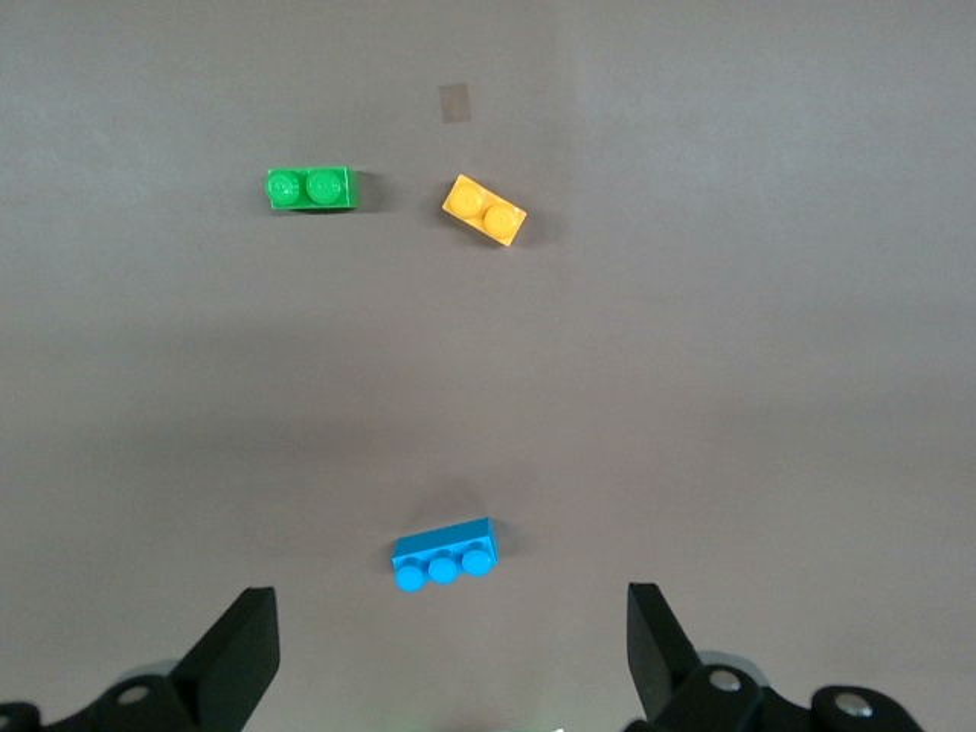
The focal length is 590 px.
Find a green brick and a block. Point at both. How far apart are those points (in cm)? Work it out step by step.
Green brick: pixel (293, 189), depth ≈ 45.5 cm
Block: pixel (482, 209), depth ≈ 47.6 cm
Difference across the image ≈ 14.6 cm
Depth difference = 47.6 - 45.5 = 2.1 cm
Distance = sqrt(difference across the image^2 + depth difference^2) = sqrt(14.6^2 + 2.1^2) = 14.8 cm
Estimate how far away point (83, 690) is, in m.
0.619
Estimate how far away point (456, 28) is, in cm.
47.6
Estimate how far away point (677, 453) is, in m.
0.568
